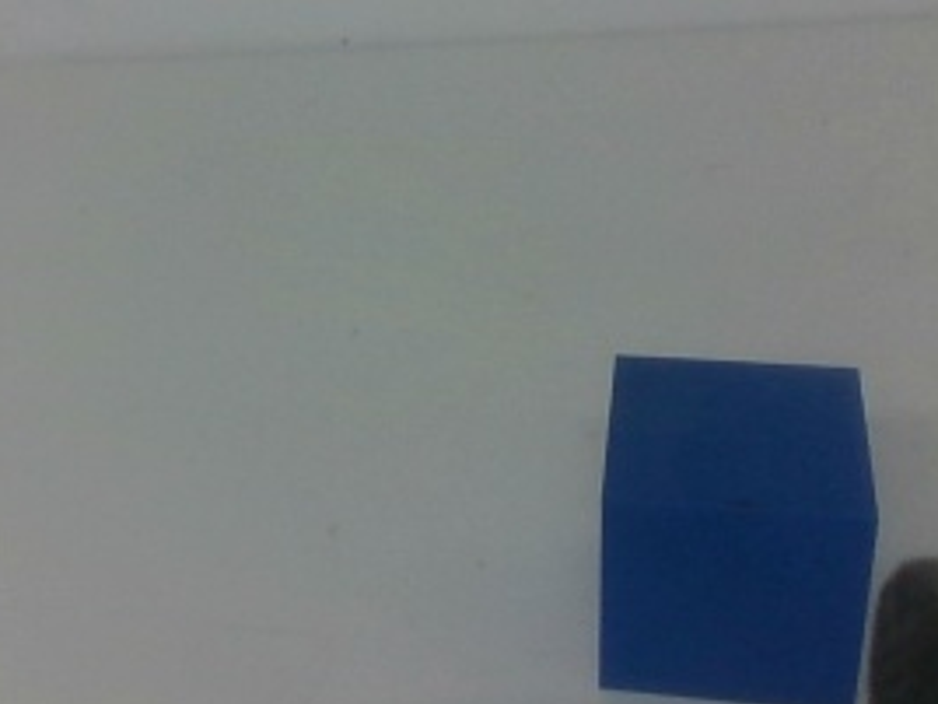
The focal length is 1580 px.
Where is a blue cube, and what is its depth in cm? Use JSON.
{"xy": [740, 478], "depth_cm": 30.6}
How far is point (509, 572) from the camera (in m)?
0.368
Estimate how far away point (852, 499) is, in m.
0.298
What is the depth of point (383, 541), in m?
0.380
